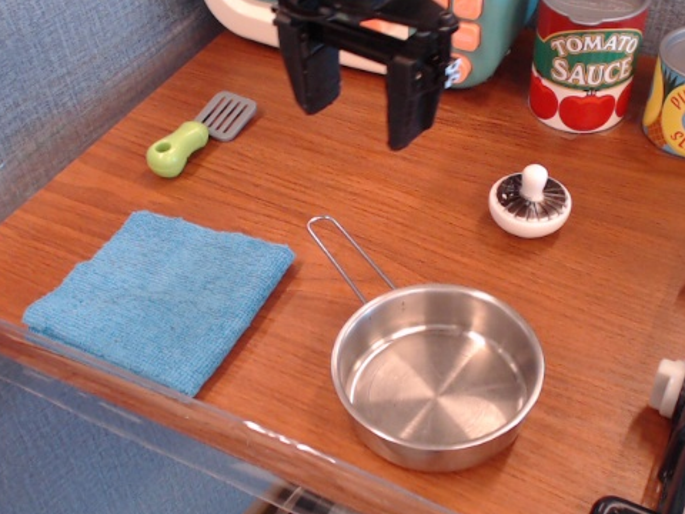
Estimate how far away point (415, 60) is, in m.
0.37
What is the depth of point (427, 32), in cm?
37.7
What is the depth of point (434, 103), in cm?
40.6
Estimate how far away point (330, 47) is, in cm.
42.5
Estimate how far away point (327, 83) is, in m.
0.43
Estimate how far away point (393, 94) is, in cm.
38.5
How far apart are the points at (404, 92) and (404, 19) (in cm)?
3.1
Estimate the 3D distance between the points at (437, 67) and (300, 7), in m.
0.08
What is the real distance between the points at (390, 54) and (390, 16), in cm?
2.2
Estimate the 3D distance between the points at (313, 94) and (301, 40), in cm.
3.1
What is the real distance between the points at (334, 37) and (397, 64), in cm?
4.5
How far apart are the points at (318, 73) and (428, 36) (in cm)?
7.3
